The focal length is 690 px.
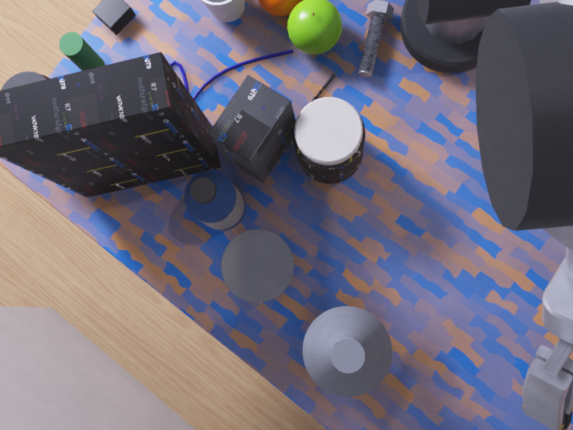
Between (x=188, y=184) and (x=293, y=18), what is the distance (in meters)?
0.268

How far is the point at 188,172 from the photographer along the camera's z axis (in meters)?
0.952

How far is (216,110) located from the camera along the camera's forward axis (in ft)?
3.201

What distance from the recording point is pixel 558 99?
28.7 centimetres

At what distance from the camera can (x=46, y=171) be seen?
80.3 centimetres

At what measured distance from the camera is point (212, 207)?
83.8cm

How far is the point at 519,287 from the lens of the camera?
0.909 m

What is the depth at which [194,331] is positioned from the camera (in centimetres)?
160.4

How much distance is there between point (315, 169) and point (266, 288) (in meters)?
0.180

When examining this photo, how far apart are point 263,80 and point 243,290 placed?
296 millimetres

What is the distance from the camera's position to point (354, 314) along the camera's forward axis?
678 mm

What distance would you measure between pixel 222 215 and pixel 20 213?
1.008 metres

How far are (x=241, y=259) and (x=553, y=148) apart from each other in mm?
676

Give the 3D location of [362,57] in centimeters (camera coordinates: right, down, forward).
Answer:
(10.4, -21.5, 95.1)

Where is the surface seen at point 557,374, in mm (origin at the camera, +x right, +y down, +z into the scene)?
(171, 100, 446)

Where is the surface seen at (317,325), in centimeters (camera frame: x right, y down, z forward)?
(3.0, 10.8, 68.1)

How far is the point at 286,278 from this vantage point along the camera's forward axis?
0.930 m

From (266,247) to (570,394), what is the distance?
52.0cm
